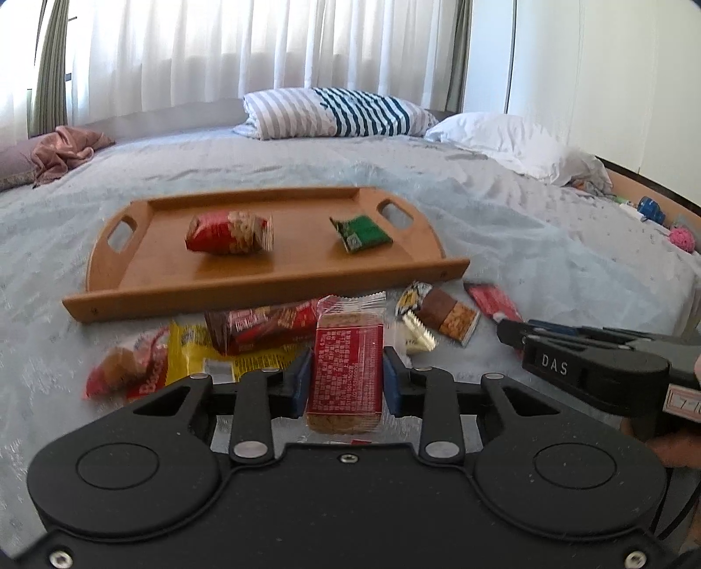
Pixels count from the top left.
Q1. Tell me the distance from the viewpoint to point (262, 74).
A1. About 55.4 inches.

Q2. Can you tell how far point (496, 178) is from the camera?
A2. About 32.1 inches.

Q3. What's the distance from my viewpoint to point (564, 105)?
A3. About 41.2 inches.

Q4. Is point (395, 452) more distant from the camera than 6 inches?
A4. No.

